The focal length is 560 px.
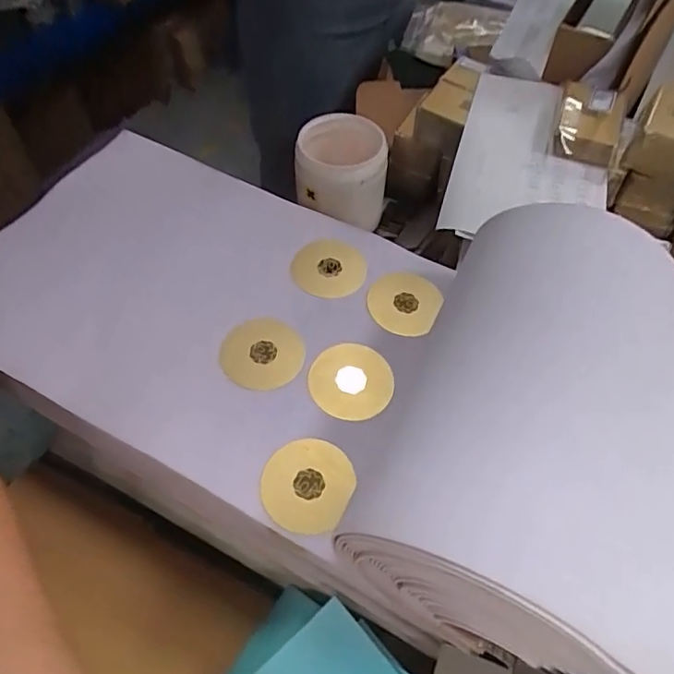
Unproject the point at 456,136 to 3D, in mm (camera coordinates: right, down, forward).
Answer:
(125, -209, 578)

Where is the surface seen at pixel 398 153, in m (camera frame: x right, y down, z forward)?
(0.072, -0.214, 0.648)

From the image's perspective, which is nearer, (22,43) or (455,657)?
(455,657)

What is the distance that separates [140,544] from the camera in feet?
1.403

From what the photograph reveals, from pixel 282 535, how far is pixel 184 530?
0.437 feet

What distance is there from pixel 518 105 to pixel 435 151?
9.5cm

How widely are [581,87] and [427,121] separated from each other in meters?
0.167

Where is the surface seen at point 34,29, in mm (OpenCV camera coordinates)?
(-761, -775, 1397)

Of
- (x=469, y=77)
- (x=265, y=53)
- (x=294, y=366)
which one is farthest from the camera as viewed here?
(x=265, y=53)

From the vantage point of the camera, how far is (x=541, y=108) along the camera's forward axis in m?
0.562

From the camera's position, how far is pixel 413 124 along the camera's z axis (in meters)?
0.608

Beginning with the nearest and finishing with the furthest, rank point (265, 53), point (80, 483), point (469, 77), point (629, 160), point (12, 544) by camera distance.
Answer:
point (12, 544)
point (80, 483)
point (629, 160)
point (469, 77)
point (265, 53)

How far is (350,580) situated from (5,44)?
162.2 cm

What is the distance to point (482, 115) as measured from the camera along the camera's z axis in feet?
1.923

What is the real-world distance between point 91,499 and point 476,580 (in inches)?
12.81

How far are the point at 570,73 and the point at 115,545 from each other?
2.201 feet

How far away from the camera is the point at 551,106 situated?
560mm

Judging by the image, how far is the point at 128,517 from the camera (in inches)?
17.26

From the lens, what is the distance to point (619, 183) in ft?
1.813

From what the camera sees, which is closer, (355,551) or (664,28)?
(355,551)

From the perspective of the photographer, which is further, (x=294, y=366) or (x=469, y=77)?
(x=469, y=77)

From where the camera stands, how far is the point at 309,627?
343 millimetres

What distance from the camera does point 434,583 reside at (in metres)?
0.262
